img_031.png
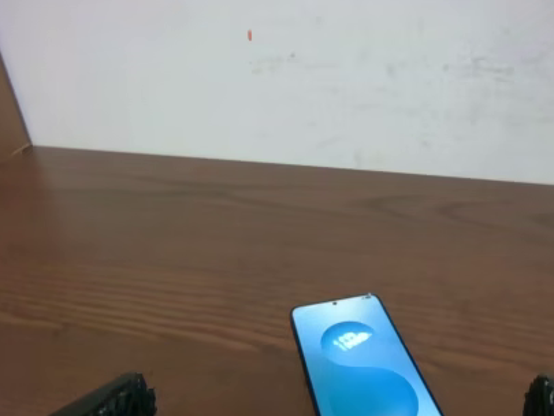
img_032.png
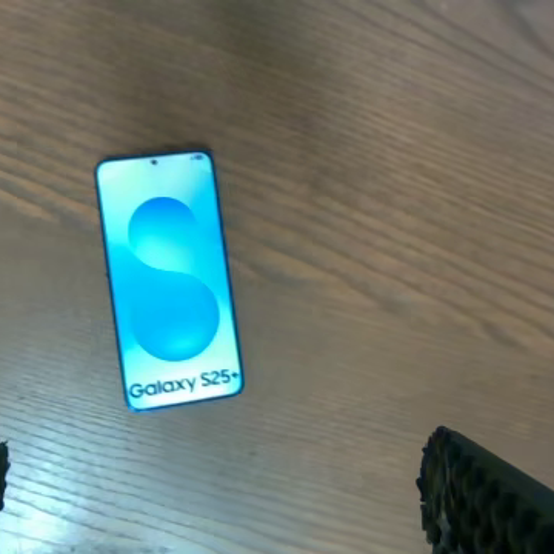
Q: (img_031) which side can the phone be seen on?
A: right
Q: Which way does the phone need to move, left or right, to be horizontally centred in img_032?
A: right
